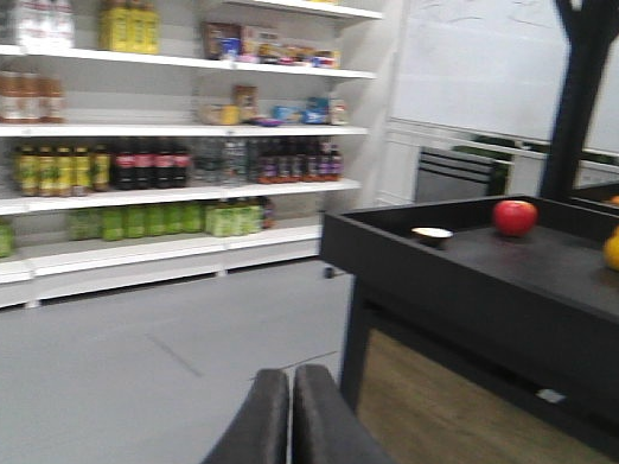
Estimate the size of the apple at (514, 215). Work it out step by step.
Real size ~ 8.8 cm
Endpoints: (514, 199), (514, 236)
Size in the image = 236 - 199 = 37 px
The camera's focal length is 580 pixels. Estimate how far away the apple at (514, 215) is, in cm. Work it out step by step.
Depth = focal length * real size / size in the image = 580 * 8.8 / 37 = 137.9 cm
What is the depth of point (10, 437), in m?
1.657
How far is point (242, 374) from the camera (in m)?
2.087
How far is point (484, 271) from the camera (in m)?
0.915
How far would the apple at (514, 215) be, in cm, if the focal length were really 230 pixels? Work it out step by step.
Depth = focal length * real size / size in the image = 230 * 8.8 / 37 = 54.7 cm
